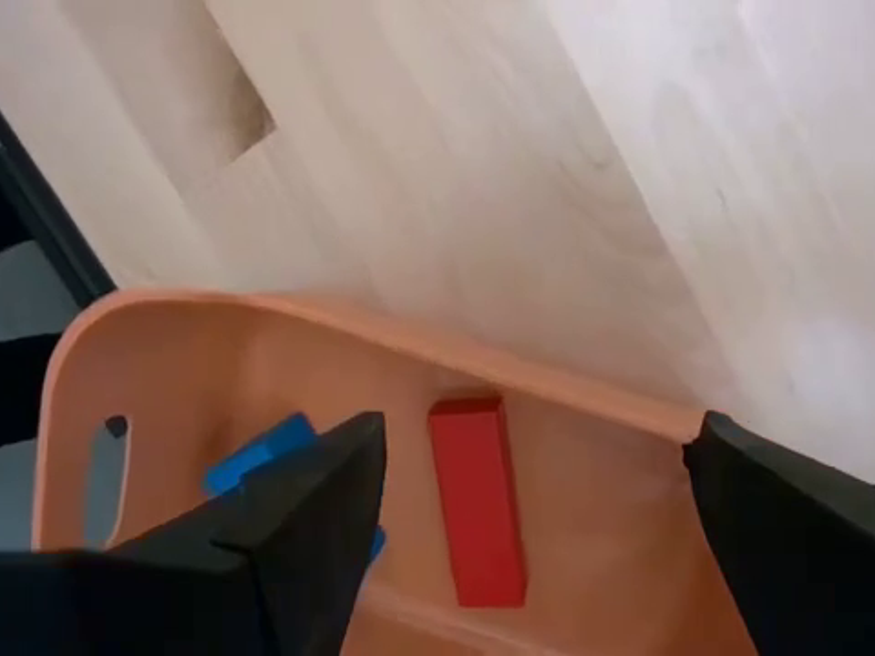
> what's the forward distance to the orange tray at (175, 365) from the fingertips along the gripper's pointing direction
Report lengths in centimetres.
7.2
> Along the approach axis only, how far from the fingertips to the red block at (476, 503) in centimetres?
7.6
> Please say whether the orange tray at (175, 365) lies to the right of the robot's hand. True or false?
false
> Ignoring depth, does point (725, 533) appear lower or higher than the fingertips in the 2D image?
lower
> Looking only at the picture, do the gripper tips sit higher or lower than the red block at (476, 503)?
higher
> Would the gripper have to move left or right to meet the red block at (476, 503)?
left
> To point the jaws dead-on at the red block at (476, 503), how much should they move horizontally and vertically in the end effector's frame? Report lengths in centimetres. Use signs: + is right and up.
[-1.5, -7.3]
